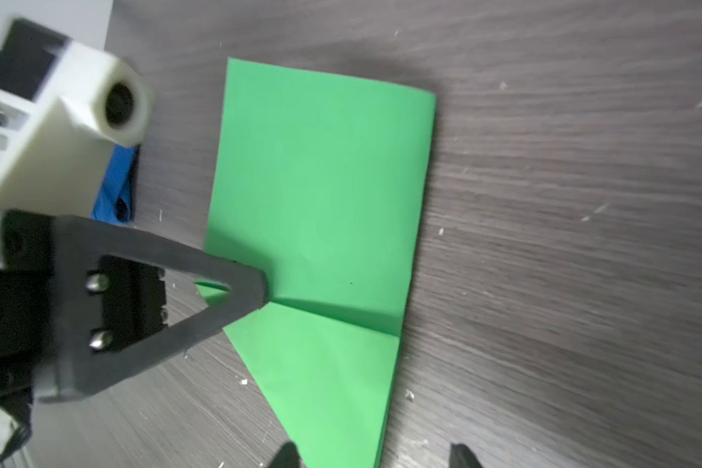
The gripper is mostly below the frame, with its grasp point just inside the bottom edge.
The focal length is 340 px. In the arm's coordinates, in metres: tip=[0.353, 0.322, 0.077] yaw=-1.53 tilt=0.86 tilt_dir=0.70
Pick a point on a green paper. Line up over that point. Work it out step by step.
Green paper: at (323, 149)
Where the gripper would land: (452, 417)
Error right in the image ≈ -0.043 m
Error up in the image ≈ 0.111 m
Image right, in the arm's axes = (cos(yaw), sin(yaw)) = (cos(-1.53), sin(-1.53)) = (0.041, -0.999)
Image up, in the arm's axes = (-sin(yaw), cos(yaw)) = (0.999, 0.041)
Move = error right × image right + error up × image up = -0.043 × (0.041, -0.999) + 0.111 × (0.999, 0.041) = (0.109, 0.048) m
Goal = tip + move = (0.353, 0.322) + (0.109, 0.048) = (0.462, 0.370) m
Length of the move = √(0.109² + 0.048²) = 0.119 m
Lined up before the move (within 0.02 m)? 0.119 ≥ 0.02, so no
